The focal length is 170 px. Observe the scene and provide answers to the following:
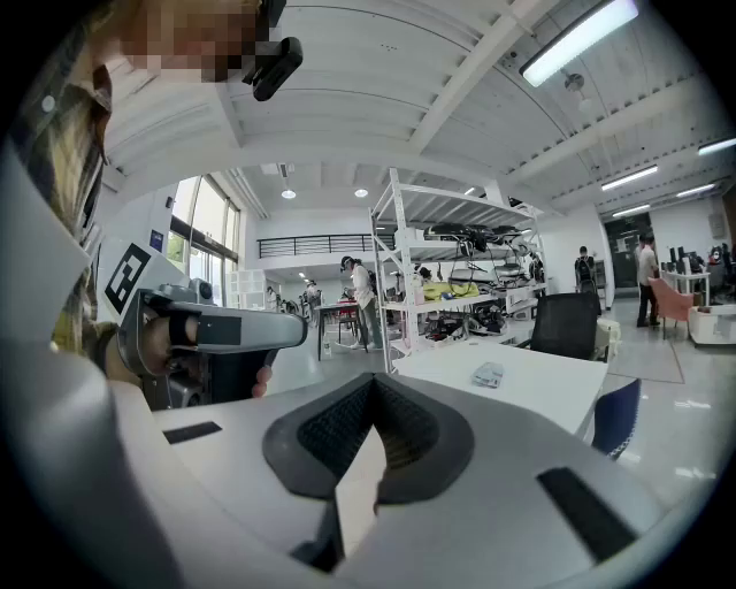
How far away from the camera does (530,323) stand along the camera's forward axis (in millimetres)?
1538

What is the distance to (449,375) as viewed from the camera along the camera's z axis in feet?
2.184

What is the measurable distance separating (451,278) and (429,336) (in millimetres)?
567

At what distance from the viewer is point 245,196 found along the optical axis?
4864 millimetres

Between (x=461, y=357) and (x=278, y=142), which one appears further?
(x=278, y=142)

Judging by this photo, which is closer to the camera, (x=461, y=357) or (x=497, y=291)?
(x=461, y=357)

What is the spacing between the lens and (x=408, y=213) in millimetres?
1561

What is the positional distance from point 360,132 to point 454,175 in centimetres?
136.3

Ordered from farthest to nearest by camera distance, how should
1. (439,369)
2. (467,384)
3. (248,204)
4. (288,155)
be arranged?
(248,204)
(288,155)
(439,369)
(467,384)

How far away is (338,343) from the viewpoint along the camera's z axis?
3.164 metres

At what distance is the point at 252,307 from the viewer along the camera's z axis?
4477 mm

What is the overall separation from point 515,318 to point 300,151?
3067 mm

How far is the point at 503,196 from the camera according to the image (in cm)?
211.0

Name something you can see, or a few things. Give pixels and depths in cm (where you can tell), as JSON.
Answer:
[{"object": "trash", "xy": [489, 374], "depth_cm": 56.8}, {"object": "table", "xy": [541, 391]}]

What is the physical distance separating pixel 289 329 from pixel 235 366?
0.067 meters

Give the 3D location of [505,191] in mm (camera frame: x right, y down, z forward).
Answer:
(2114, -1562, 2197)

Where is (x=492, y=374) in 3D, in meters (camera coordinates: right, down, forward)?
(0.460, 0.335, 0.559)

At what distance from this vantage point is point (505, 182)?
7.355ft
